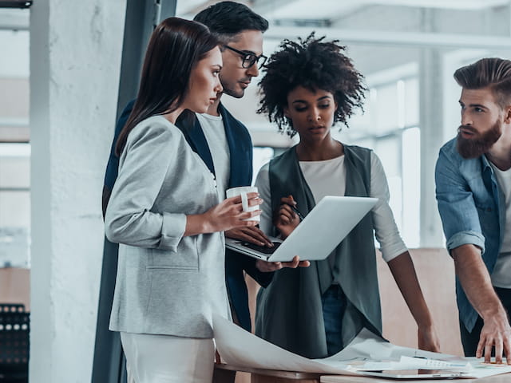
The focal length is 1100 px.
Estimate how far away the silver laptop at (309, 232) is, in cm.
235.7
